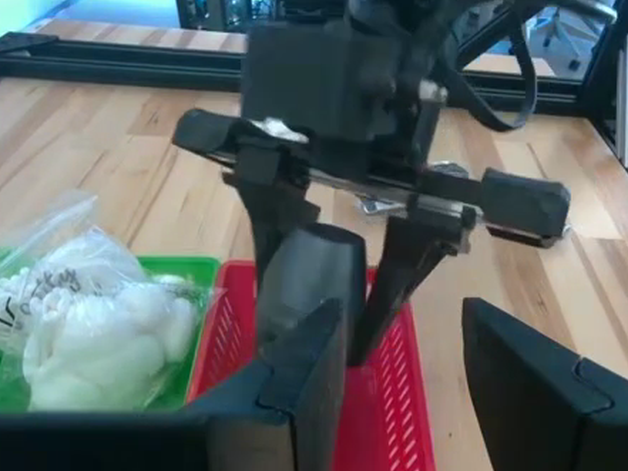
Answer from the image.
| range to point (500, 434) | 3.1 in. |
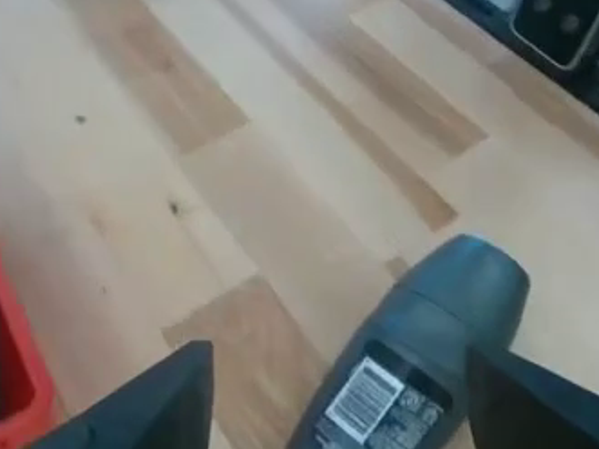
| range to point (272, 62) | 12.4 in. |
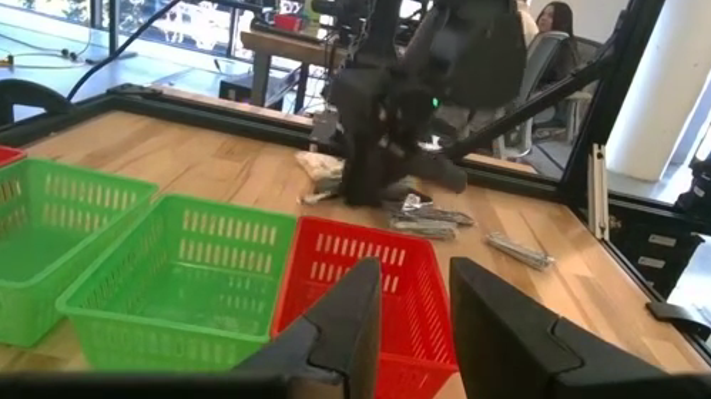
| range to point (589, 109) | 26.2 in. |
